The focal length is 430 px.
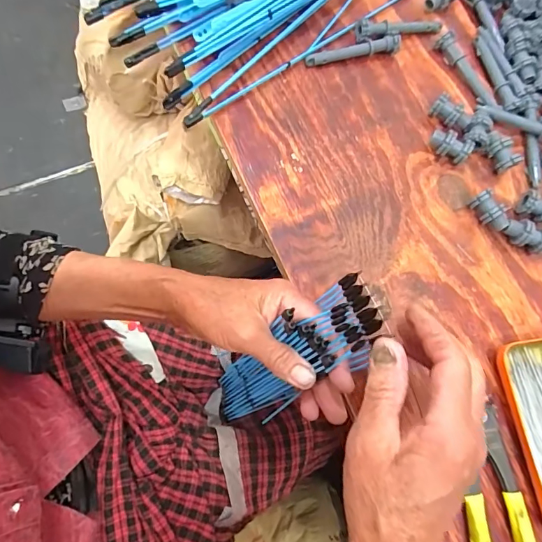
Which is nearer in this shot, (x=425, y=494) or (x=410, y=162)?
(x=425, y=494)

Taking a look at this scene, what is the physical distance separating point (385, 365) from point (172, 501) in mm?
333

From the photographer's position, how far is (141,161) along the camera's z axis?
2.774ft

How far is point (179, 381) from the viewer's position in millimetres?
528

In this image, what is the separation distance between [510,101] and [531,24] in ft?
0.34

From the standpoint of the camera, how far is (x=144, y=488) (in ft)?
1.48

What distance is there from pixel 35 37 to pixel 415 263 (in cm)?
149.2

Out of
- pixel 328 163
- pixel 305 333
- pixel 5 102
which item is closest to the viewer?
pixel 305 333

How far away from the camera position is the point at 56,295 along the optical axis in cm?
34.3

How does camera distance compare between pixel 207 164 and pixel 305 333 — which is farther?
pixel 207 164

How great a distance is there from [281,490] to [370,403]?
1.124 feet

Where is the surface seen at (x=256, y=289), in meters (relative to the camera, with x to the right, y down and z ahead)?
(-0.011, 0.014, 0.321)

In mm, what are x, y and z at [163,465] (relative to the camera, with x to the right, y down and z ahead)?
(-120, 217, 479)

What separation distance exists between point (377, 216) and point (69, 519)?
1.271 ft

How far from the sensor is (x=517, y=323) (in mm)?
375

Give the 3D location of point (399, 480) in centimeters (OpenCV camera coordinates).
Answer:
(6.6, 10.9, 22.2)

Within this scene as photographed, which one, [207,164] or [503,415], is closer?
[503,415]

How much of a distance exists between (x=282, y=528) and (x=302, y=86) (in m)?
0.73

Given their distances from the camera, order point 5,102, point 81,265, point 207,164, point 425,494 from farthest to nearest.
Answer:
point 5,102 > point 207,164 > point 81,265 > point 425,494

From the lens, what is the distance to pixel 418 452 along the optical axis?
0.23 metres

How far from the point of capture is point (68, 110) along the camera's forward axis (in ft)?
4.11

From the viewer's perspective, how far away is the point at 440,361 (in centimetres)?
24.5

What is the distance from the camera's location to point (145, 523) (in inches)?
17.22
